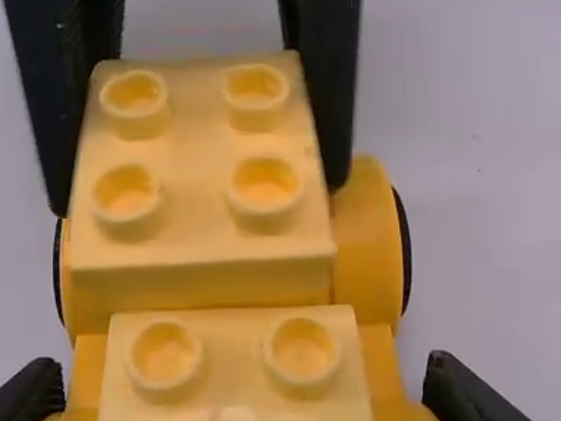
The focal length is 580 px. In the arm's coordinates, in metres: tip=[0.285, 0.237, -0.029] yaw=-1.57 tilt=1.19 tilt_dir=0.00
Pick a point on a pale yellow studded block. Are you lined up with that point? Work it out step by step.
Pale yellow studded block: at (213, 165)
Spot straight below the gripper: (240, 389)
Offset right in the picture ≈ -0.003 m
Offset up in the picture ≈ 0.018 m
Picture right, in the arm's axes = (cos(yaw), sin(yaw)) = (cos(-1.57), sin(-1.57)) = (0.001, -1.000)
Picture up, in the arm's axes = (-sin(yaw), cos(yaw)) = (1.000, 0.001)
Move = offset right × picture right + offset up × picture up = -0.003 × (0.001, -1.000) + 0.018 × (1.000, 0.001) = (0.018, 0.003) m
Goal = tip + move = (0.285, 0.237) + (0.018, 0.003) = (0.303, 0.240) m
Length of the move = √(0.018² + 0.003²) = 0.018 m
Lined up (within 0.02 m)? 0.018 < 0.02, so yes
